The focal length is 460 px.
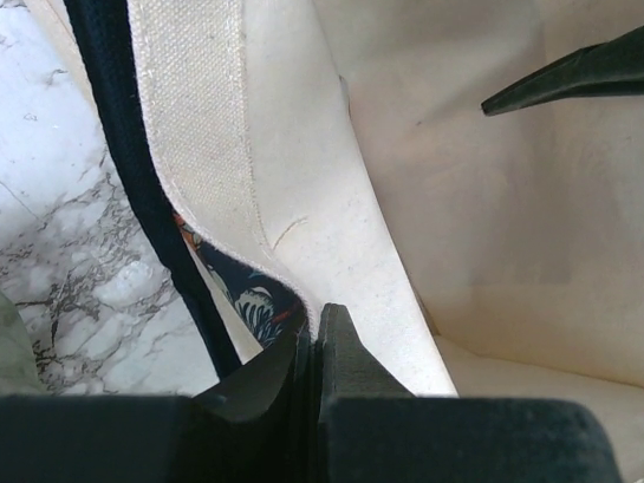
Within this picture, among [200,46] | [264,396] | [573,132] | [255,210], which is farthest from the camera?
[573,132]

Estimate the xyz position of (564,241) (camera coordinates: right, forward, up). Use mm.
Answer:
(121, 224, 0)

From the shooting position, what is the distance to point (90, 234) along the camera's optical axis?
0.277 m

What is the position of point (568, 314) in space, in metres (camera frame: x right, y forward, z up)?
(0.127, 0.231, -0.038)

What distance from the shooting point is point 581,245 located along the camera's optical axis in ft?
0.703

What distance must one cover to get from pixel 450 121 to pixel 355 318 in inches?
6.28

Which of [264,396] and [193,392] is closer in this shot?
[264,396]

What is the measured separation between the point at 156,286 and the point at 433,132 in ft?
0.635

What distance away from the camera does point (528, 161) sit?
0.234 metres

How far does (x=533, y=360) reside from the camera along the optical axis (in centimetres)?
26.6

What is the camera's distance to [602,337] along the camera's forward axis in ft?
0.708

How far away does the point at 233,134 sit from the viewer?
11.9cm

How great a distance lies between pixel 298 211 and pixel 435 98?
164 mm

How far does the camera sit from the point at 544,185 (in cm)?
22.8

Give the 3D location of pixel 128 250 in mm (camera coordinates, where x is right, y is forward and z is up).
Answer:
(-116, 283, -6)

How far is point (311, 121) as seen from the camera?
0.465ft

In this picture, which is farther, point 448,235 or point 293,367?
point 448,235

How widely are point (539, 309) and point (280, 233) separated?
0.580ft

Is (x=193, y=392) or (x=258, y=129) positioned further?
(x=193, y=392)

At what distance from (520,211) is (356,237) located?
129 mm

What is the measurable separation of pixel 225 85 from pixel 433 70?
18.5 cm

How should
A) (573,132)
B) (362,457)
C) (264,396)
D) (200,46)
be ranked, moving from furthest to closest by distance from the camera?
1. (573,132)
2. (200,46)
3. (264,396)
4. (362,457)

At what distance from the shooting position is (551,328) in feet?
0.803
